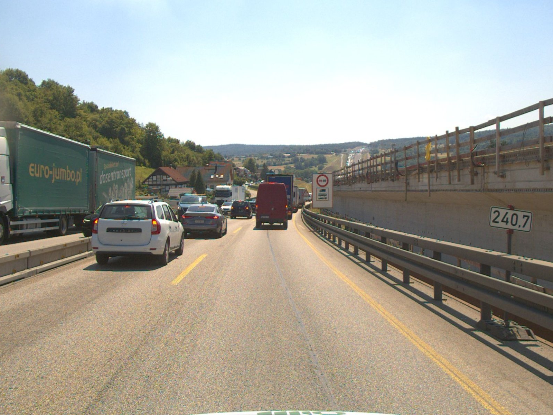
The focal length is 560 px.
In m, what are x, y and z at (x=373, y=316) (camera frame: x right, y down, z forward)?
(1.34, 1.44, 7.80)

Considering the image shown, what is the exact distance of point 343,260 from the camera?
603 inches

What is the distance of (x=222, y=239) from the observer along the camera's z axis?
23.0m

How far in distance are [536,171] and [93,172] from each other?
2022 centimetres

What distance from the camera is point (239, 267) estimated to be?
1318cm

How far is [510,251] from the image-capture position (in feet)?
64.4

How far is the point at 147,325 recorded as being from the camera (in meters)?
6.98

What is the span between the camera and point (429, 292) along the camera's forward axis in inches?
391

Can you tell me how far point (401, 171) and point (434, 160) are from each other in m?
6.17

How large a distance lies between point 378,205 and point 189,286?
1317 inches

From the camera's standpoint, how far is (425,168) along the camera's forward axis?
2593cm

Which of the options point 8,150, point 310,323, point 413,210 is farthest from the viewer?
point 413,210

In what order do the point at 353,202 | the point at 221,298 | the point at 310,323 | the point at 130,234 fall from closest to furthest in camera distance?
the point at 310,323 → the point at 221,298 → the point at 130,234 → the point at 353,202

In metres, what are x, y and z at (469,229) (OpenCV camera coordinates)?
(8.05, 0.87, 23.38)

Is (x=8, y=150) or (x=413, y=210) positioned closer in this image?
(x=8, y=150)

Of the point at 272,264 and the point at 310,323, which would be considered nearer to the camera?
the point at 310,323

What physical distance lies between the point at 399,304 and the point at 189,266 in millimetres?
6001

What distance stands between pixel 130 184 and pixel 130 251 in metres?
23.1

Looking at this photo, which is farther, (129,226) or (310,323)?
(129,226)

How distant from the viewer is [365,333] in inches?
268

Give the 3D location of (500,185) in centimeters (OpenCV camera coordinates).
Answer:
(719, -66, 1792)

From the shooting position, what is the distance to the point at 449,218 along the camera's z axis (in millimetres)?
25821

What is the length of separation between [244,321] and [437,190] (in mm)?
18731
